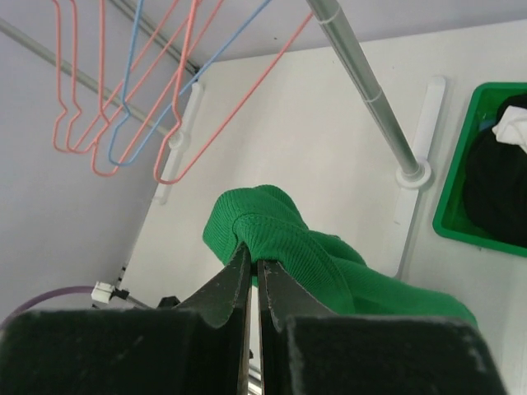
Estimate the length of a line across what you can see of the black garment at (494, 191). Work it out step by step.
Actual size ≈ 13.6 cm
Edges: (494, 135), (494, 237)
Size in pixels = 237 − 135 = 102 px
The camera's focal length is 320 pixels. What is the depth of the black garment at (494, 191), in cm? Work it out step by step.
Distance from the camera = focal length × actual size / size in pixels = 320 × 13.6 / 102 = 42.7 cm
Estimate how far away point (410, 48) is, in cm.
63.8
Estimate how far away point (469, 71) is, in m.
0.563
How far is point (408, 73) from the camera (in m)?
0.623
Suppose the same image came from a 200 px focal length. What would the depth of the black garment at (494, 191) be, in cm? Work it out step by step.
Distance from the camera = focal length × actual size / size in pixels = 200 × 13.6 / 102 = 26.7 cm
